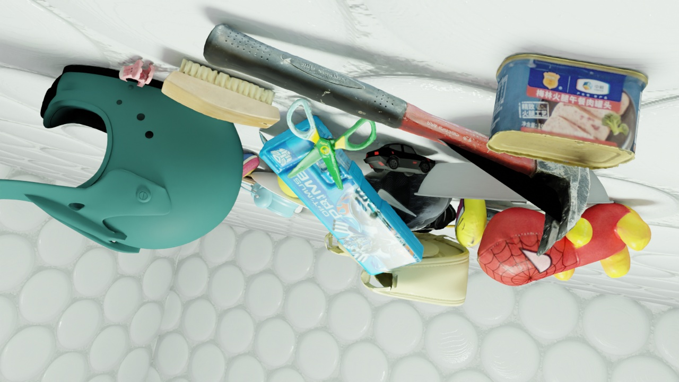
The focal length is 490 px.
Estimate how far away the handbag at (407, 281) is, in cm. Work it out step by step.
Opposite edges: (326, 248), (468, 269)
True span ≈ 23.9 cm
Span in the image = √((468 - 326)² + (269 - 248)²) = 144 px
Depth = focal length · true span / span in the image = 490 · 23.9 / 144 = 81.3 cm
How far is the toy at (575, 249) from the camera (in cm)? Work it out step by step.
Opposite edges: (478, 248), (649, 240)
True span ≈ 23.8 cm
Span in the image = √((649 - 478)² + (248 - 240)²) = 171 px
Depth = focal length · true span / span in the image = 490 · 23.8 / 171 = 68.2 cm
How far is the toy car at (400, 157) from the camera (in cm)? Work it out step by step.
Opposite edges: (365, 156), (435, 162)
True span ≈ 8.8 cm
Span in the image = √((435 - 365)² + (162 - 156)²) = 70 px
Depth = focal length · true span / span in the image = 490 · 8.8 / 70 = 61.6 cm
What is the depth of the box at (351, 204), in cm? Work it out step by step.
Opposite edges: (281, 132), (405, 265)
True span ≈ 24.5 cm
Span in the image = √((405 - 281)² + (265 - 132)²) = 182 px
Depth = focal length · true span / span in the image = 490 · 24.5 / 182 = 66.0 cm
